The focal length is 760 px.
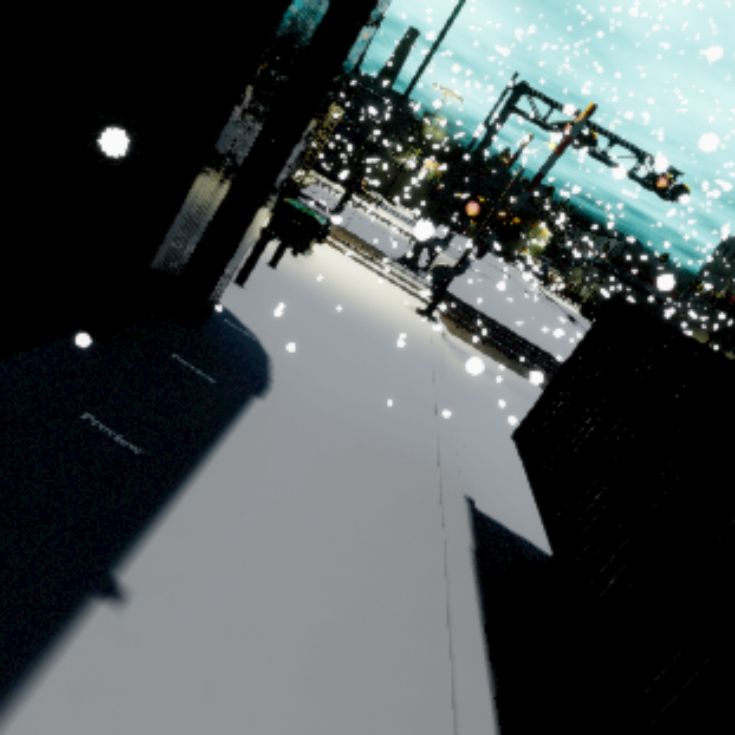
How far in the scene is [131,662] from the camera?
4507mm

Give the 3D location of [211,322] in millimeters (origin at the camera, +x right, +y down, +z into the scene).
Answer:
(-2401, -677, 11075)

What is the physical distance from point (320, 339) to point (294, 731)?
942cm

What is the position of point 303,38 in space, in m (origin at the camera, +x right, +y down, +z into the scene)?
(-0.82, -3.99, 8.88)

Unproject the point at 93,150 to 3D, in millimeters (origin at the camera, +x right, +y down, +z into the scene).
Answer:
(-2249, -1765, 5762)

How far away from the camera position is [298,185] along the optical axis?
25261mm

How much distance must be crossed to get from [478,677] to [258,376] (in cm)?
484

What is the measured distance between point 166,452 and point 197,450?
1.51ft

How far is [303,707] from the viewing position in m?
5.17

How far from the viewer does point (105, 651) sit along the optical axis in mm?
4461

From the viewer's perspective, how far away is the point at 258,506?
711cm

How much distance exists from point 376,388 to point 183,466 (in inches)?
257

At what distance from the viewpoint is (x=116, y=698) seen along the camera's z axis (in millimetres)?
4230

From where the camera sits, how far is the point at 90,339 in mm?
8086

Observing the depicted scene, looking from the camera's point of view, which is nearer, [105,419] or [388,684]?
[388,684]

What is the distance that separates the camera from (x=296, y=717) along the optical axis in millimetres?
5047

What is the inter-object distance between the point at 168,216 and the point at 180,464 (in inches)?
106

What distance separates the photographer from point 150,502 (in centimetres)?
608

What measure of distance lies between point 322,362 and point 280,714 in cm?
798
